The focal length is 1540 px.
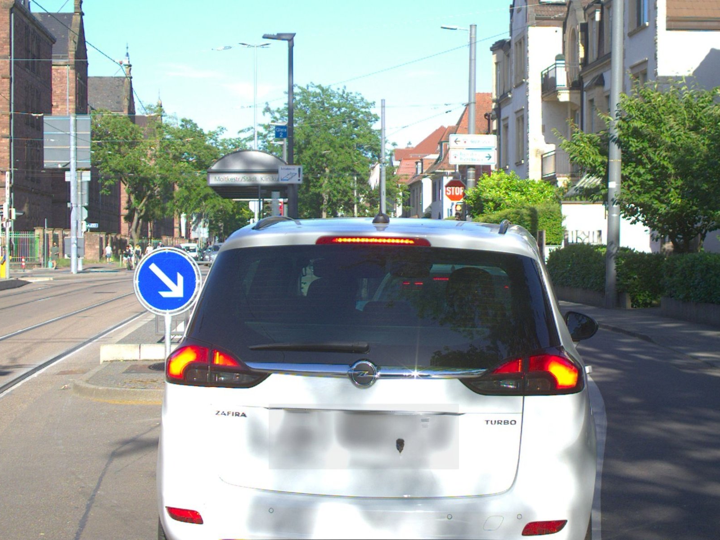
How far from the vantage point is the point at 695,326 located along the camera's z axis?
1073 inches

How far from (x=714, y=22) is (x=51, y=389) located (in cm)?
3795

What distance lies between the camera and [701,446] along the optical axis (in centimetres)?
1222

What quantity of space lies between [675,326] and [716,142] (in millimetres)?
4678

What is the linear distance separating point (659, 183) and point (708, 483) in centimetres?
2481

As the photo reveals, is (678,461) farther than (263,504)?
Yes

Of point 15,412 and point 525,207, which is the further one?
point 525,207

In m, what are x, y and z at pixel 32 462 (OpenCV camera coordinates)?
(-2.28, 1.33, 10.74)

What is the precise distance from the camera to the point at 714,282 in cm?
2799

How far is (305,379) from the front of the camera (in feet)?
19.2

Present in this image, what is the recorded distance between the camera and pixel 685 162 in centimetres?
3020

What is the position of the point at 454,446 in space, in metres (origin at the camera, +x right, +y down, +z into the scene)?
(0.35, 0.66, 5.81)

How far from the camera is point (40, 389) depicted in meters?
15.7

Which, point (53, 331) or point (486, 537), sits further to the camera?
point (53, 331)

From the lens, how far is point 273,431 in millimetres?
5859

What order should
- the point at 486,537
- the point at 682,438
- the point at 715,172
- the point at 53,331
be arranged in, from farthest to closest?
the point at 715,172 > the point at 53,331 > the point at 682,438 > the point at 486,537

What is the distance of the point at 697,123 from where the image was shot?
33.1m

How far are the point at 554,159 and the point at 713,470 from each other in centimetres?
5657

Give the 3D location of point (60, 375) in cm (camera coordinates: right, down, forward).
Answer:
(-344, 120, 1767)

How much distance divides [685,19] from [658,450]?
39350 mm

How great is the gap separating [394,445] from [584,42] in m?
61.7

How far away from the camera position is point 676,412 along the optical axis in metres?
14.5

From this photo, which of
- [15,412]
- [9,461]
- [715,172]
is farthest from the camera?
[715,172]
